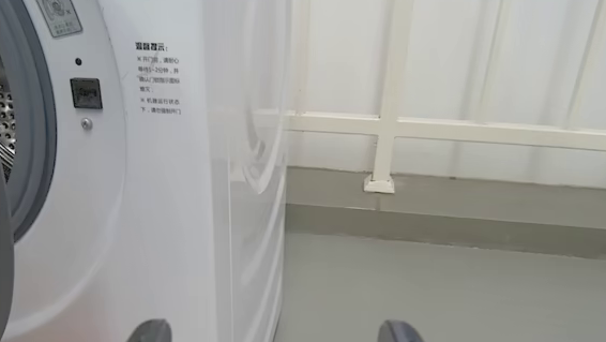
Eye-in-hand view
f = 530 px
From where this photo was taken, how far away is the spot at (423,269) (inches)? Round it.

40 in

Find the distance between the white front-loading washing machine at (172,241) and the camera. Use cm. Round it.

38 cm

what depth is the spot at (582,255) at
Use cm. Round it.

111 cm

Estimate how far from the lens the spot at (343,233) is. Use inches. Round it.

45 in

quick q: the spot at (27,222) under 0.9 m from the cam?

yep

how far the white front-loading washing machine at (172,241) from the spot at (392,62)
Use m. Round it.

0.80 m

